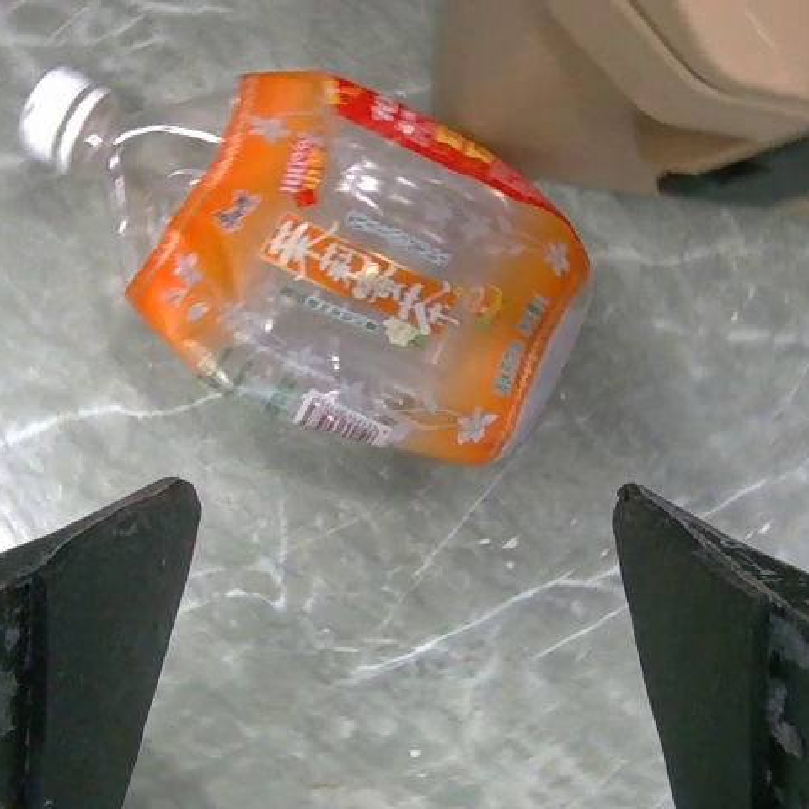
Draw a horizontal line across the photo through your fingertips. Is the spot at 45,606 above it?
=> No.
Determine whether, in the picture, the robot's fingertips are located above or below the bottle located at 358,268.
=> Below.
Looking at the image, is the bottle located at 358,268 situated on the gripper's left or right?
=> Left.
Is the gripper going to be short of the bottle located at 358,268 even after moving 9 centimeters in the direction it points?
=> Yes.
